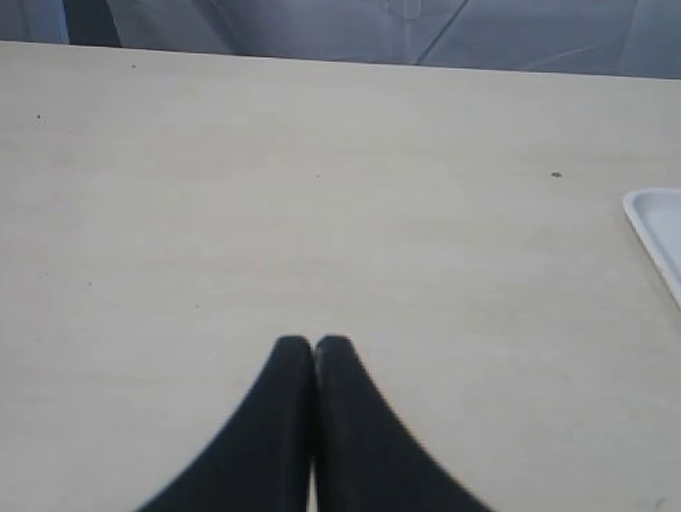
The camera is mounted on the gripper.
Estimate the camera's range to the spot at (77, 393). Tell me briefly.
Around 32.5 centimeters.
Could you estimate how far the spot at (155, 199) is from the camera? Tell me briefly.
Its depth is about 45.7 centimeters.
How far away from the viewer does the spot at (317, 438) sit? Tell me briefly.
Close to 10.0 centimeters.
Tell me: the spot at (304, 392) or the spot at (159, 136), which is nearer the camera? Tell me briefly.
Going with the spot at (304, 392).
